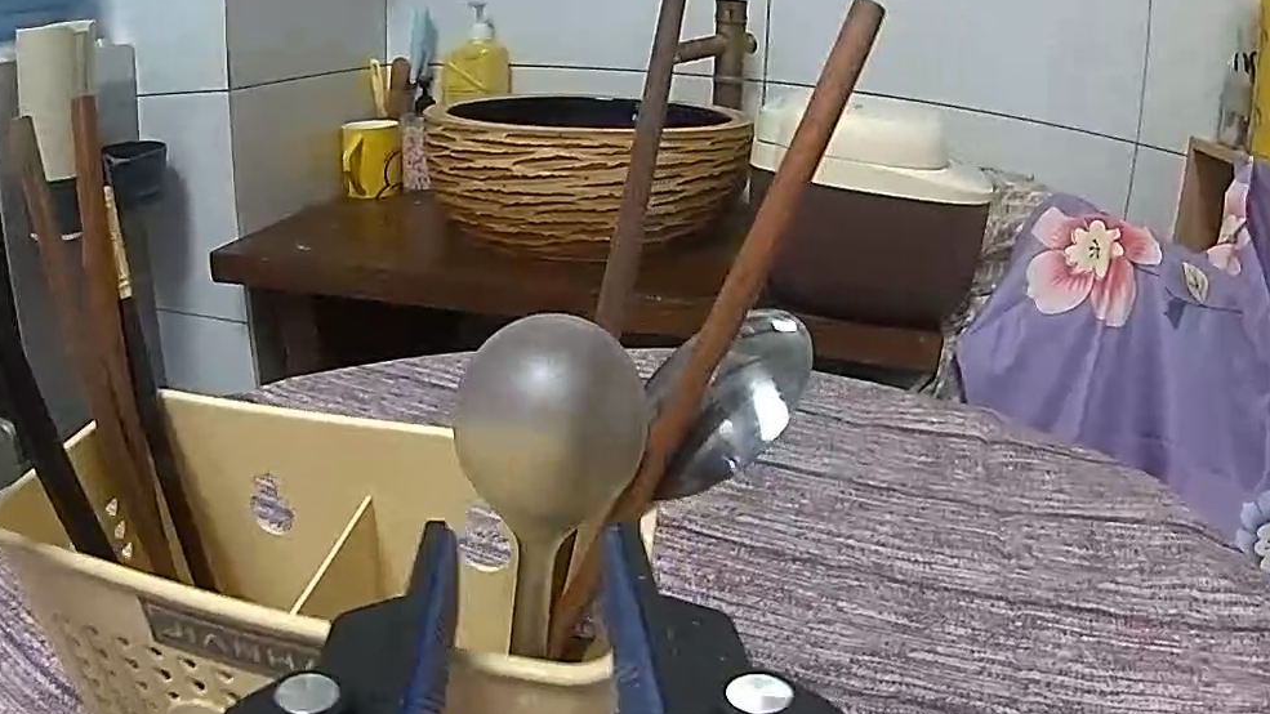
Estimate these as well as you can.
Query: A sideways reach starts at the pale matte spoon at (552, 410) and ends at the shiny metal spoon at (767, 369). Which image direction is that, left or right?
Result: right
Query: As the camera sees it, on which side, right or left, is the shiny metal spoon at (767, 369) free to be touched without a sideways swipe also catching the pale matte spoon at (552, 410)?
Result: right
